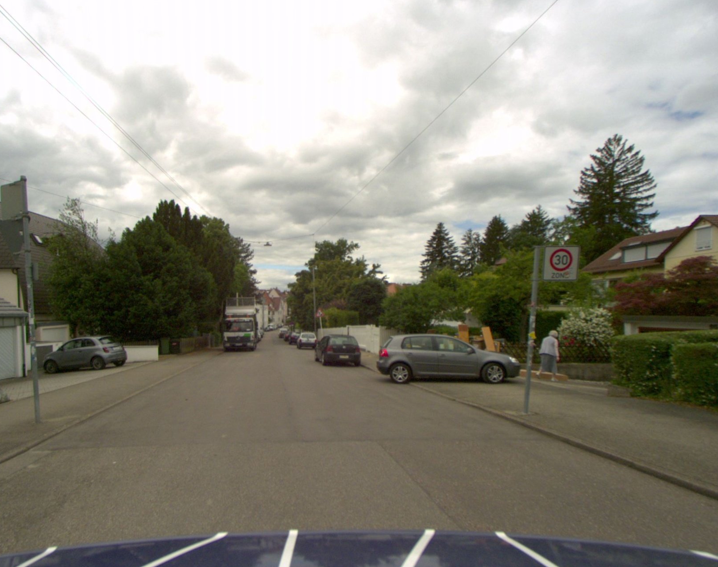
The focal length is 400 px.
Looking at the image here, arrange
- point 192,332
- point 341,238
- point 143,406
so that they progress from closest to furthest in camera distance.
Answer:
point 143,406, point 192,332, point 341,238

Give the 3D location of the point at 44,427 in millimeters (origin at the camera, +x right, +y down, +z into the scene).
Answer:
(-5606, 2518, 6130)

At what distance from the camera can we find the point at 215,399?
30.2 feet

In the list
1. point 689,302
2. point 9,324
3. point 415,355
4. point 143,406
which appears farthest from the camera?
point 689,302

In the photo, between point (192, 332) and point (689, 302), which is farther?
point (192, 332)

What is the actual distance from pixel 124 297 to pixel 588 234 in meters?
59.4

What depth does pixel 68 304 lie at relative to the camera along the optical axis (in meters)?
20.9

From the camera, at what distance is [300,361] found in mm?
20038

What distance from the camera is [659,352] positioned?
9368 mm

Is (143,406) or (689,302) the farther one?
(689,302)

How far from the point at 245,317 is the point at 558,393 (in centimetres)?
2544

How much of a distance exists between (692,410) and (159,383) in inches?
503

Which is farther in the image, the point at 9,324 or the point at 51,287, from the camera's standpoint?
the point at 51,287

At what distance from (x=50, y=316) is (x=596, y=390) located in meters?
28.8

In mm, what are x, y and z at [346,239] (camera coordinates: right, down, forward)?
(-2627, -6534, 62664)

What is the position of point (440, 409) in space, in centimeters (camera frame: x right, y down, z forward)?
(159, 261, 845)

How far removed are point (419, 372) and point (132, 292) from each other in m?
17.5

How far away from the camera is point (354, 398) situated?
9.41 metres

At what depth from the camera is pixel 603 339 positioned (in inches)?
643

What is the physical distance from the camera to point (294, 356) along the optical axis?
75.8 ft

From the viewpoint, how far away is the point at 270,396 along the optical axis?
9752mm

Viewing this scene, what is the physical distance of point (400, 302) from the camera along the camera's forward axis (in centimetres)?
2123

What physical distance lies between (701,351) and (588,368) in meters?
8.50
